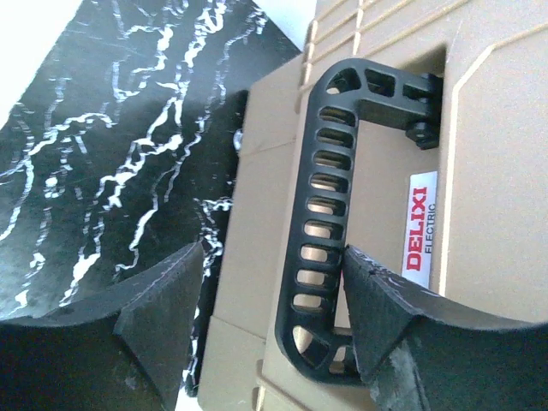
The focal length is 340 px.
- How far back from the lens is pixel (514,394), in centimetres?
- The camera is 4.7 cm from pixel (514,394).
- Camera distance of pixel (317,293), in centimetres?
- Depth: 14.4 cm.
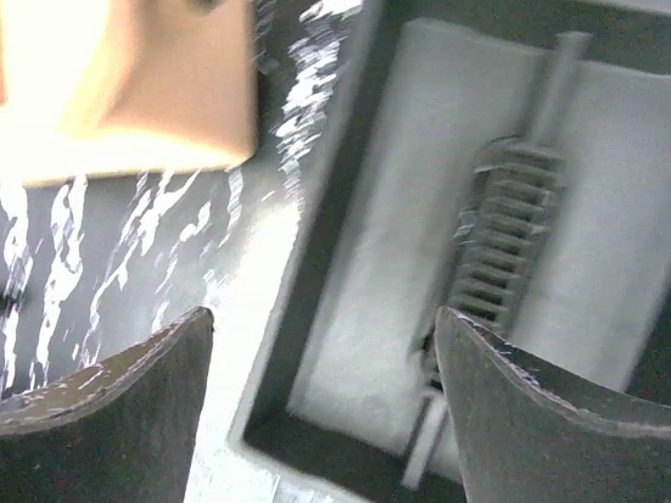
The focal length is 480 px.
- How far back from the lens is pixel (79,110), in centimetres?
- The camera is 14.5 cm from pixel (79,110).
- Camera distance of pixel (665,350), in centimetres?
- Depth: 23.8 cm.
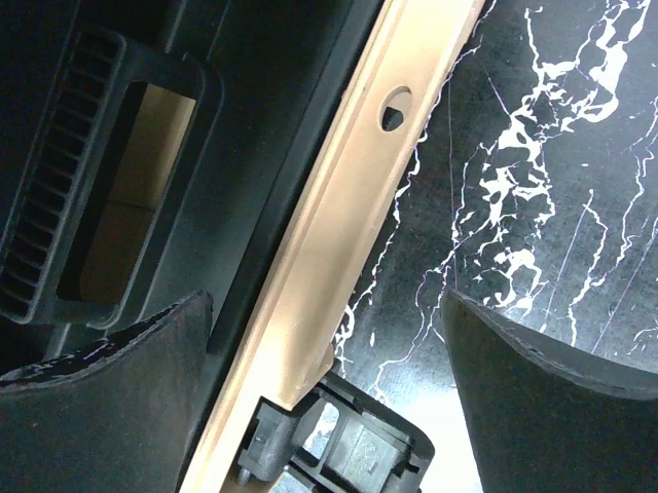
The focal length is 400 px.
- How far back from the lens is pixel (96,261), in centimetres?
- The camera is 21.7 cm from pixel (96,261).
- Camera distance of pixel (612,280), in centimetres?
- Depth: 25.3 cm.
